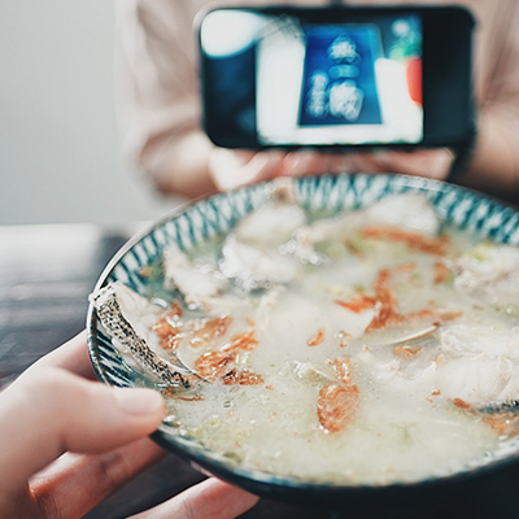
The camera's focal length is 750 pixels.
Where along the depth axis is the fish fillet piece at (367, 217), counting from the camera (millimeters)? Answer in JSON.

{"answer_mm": 361}

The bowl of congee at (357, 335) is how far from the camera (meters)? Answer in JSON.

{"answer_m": 0.292}

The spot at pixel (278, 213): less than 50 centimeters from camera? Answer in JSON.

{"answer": true}

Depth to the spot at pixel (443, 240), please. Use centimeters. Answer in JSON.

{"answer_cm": 35.1}

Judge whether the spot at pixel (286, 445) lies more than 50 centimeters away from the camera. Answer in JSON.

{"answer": false}

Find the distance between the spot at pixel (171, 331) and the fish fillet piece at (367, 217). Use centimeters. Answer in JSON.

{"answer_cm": 11.6}

